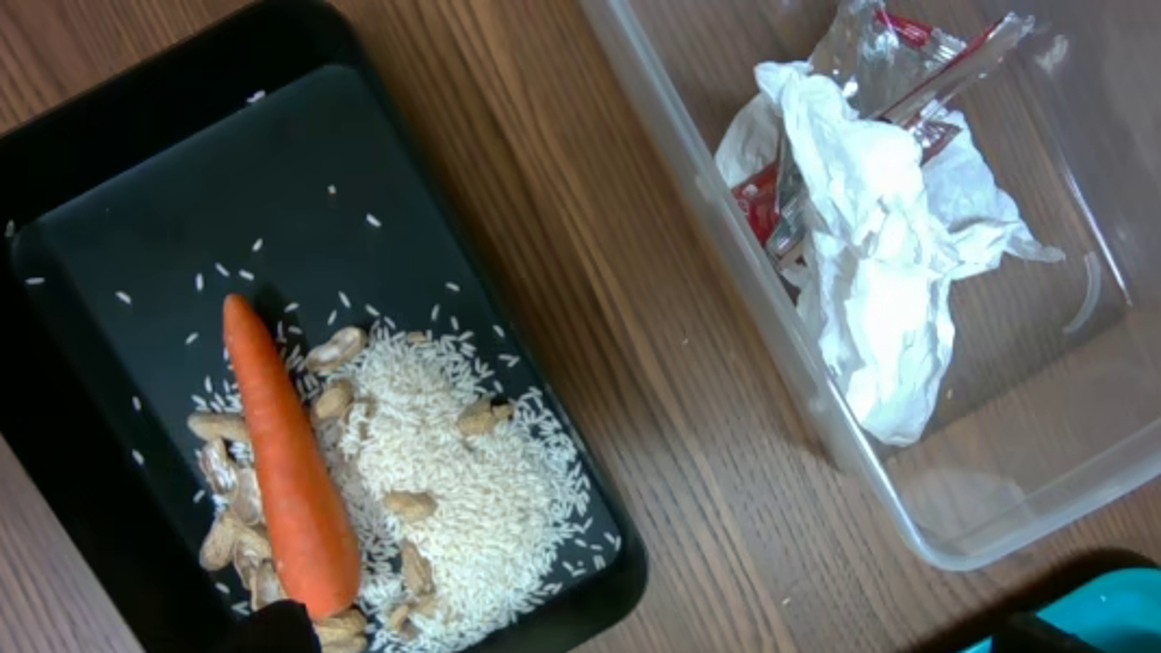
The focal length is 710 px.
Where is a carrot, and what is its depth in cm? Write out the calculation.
Location: (302, 508)
Opposite edges: (257, 317), (331, 612)
Size in the image = sqrt((331 - 257)^2 + (612 - 317)^2) = 304 px
Physical size ≈ 12.4 cm
Depth = focal length * physical size / size in the image = 710 * 12.4 / 304 = 29.0 cm
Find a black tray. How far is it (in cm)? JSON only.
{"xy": [129, 194], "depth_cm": 29.0}
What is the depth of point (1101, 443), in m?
0.330
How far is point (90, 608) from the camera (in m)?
0.299
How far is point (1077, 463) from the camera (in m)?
0.330
